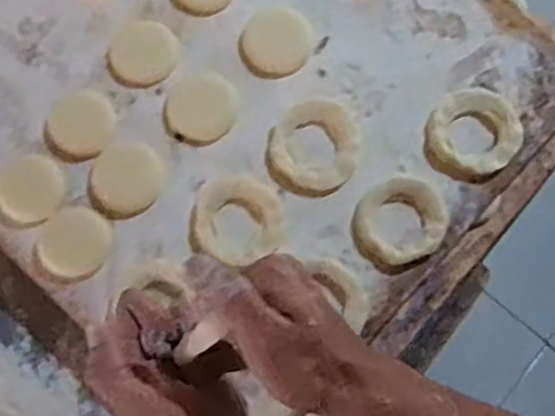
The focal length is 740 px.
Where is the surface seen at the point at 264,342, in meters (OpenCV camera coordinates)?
(-0.006, 0.067, 0.368)

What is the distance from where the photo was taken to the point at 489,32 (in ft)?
1.98

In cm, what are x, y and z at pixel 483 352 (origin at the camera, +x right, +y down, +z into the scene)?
(43.3, 30.5, 156.5)

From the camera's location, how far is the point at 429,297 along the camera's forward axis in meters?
0.56

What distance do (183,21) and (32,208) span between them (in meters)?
0.19

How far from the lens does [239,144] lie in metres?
0.57

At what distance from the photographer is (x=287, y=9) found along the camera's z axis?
602mm

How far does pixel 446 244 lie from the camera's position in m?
0.56

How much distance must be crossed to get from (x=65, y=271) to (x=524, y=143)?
360mm

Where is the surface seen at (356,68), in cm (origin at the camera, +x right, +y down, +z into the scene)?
(6.2, -11.1, 59.3)

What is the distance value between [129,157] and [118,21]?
0.375ft

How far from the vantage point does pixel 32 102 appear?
1.907 ft

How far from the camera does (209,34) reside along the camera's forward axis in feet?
1.95

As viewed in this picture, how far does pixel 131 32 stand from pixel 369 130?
20.3 cm

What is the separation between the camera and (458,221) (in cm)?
56.5

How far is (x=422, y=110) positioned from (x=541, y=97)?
0.10 m

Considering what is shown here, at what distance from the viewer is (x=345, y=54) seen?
596 mm

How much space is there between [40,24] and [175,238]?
0.21 m
